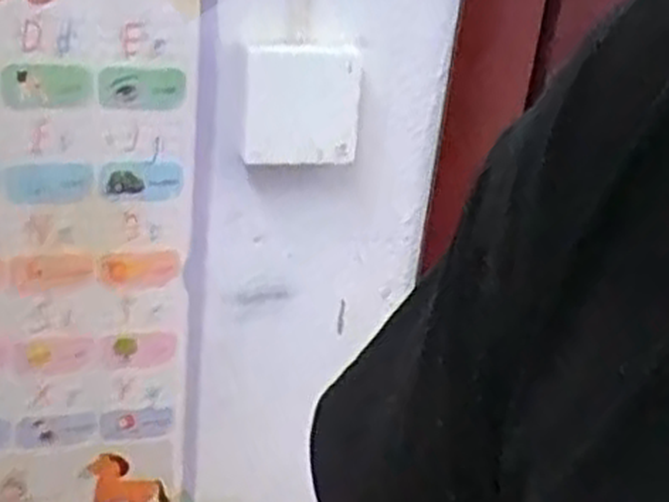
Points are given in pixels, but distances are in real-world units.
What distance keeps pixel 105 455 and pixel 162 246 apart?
195 mm

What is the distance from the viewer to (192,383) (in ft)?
2.60

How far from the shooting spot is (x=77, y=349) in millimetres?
745

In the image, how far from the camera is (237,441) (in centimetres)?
82.2

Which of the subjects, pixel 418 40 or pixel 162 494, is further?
pixel 162 494

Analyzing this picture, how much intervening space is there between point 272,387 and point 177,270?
14.3cm

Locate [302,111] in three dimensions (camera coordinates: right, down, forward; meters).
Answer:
(-0.024, -0.103, 0.696)

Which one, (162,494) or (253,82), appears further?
(162,494)

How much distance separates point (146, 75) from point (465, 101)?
245 mm

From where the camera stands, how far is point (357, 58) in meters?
0.69

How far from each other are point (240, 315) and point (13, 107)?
24.1 centimetres

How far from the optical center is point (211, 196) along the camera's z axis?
28.15 inches

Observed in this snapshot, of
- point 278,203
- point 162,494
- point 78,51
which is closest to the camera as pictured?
point 78,51

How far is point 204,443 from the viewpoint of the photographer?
2.672 feet

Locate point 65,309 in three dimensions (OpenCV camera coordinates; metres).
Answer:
(-0.209, 0.046, 0.727)

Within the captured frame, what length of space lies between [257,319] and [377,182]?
0.15 m

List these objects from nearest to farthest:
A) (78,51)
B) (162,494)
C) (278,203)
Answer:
(78,51), (278,203), (162,494)

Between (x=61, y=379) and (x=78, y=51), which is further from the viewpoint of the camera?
(x=61, y=379)

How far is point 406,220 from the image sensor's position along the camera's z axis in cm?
78.0

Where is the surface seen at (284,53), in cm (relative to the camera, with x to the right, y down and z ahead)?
(-3.7, -14.5, 68.9)

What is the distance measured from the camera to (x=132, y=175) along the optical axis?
2.311ft

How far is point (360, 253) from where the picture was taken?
78.0cm

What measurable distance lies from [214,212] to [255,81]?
10.6 centimetres
